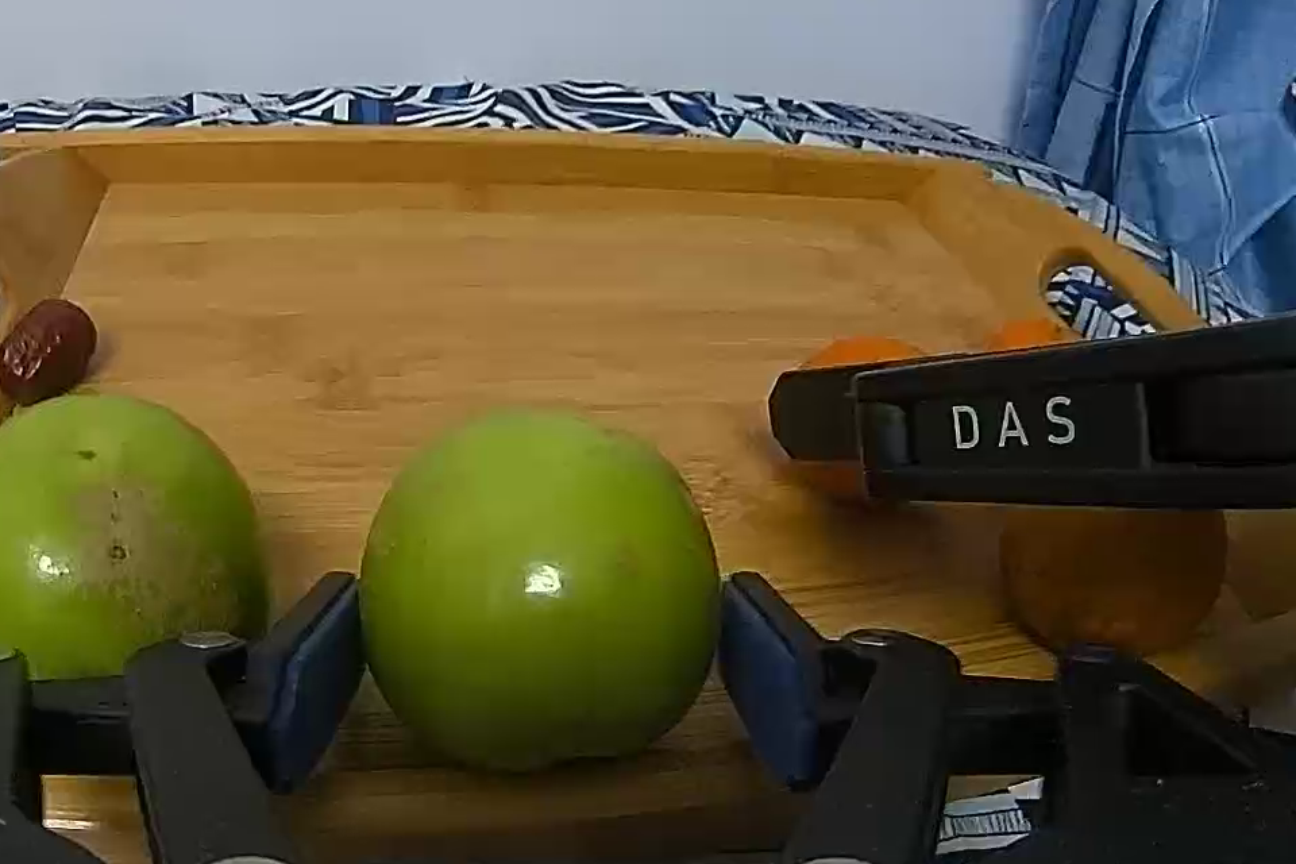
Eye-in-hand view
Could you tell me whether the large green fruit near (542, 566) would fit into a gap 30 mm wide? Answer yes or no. no
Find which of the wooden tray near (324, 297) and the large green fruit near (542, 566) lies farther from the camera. the wooden tray
